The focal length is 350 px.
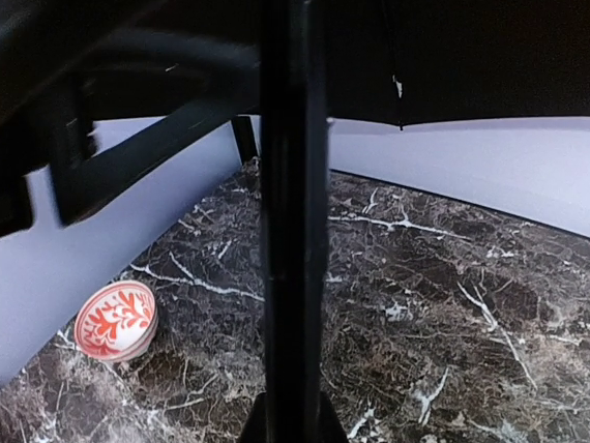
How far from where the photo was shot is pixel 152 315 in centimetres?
38.7

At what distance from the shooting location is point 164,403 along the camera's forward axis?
342mm

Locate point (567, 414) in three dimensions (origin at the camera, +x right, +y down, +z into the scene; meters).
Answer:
(0.286, 0.199, 0.255)

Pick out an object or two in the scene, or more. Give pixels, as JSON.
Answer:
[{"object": "black shaft", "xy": [292, 184]}]

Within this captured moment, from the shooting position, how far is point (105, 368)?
14.98 inches

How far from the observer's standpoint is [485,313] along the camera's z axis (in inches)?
14.77

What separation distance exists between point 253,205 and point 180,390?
0.339m

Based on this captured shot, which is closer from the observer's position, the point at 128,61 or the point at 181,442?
the point at 128,61

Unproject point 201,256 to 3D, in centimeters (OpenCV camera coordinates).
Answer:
(-14.1, 5.2, 52.2)

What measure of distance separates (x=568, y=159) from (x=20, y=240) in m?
0.799

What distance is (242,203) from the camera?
61.5 cm

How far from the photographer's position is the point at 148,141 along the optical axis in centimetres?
9.4

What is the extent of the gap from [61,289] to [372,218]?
49.7cm

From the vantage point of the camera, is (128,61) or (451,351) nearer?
(128,61)

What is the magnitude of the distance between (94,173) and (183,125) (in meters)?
0.030

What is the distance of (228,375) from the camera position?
36.5cm

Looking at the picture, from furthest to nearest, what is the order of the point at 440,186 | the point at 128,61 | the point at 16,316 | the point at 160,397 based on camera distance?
the point at 440,186, the point at 16,316, the point at 160,397, the point at 128,61

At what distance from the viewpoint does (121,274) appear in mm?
514
